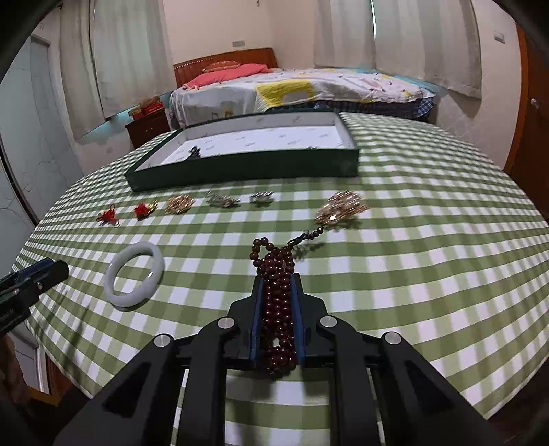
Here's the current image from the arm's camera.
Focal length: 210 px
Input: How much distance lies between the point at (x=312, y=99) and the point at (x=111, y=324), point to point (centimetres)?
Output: 78.7 centimetres
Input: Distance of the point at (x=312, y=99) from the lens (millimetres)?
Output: 631 millimetres
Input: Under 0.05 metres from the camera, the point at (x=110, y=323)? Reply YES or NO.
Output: NO
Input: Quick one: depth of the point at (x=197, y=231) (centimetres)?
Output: 18.8 centimetres
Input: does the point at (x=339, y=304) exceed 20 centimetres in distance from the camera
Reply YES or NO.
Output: NO
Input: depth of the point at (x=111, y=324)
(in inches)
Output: 4.7 inches
